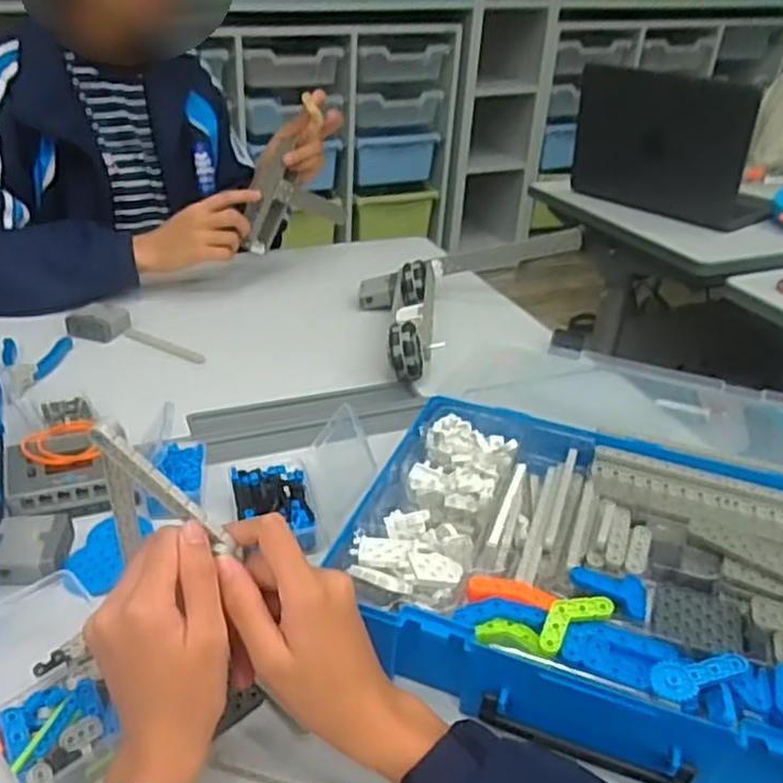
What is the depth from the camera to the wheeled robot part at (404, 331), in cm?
89.3
